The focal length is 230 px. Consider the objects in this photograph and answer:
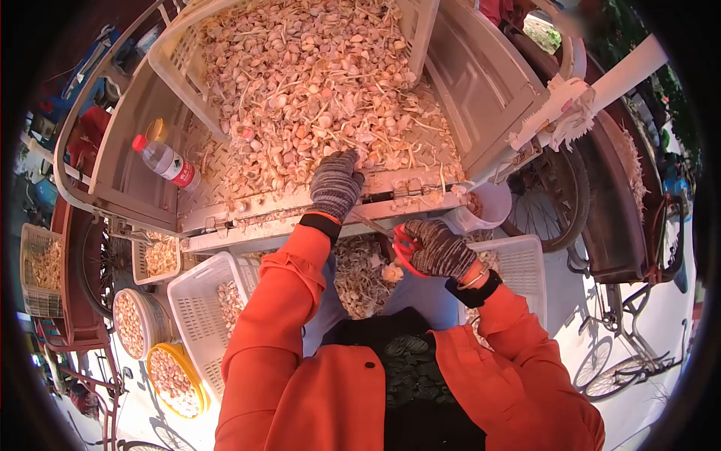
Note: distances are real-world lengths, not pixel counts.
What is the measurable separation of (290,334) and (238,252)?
556 mm

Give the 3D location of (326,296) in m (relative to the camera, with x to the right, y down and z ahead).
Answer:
(-0.075, 0.146, 0.491)

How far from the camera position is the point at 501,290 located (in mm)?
298

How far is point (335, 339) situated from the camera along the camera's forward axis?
0.417m

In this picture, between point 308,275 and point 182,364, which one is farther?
point 182,364

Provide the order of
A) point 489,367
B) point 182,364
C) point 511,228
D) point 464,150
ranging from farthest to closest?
point 511,228
point 182,364
point 464,150
point 489,367

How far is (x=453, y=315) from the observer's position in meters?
0.480

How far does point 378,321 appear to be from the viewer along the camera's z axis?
47.2 cm

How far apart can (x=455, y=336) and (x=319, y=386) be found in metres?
0.199

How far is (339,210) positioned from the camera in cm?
35.8

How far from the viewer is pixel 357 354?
0.273 m

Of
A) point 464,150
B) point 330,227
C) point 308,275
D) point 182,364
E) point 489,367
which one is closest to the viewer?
point 489,367

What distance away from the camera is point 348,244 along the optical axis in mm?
869

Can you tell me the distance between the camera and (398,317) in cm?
49.2

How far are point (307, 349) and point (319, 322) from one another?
63mm

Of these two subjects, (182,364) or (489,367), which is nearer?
(489,367)

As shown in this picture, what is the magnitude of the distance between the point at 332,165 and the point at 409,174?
7.46 inches

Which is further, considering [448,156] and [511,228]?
[511,228]

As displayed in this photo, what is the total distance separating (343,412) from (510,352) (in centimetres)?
25.6

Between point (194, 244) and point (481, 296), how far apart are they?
2.066ft

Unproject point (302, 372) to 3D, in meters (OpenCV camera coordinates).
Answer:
(-0.065, 0.157, 0.214)

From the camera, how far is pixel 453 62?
16.35 inches

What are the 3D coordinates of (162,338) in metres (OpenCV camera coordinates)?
(-0.865, 0.470, 0.637)
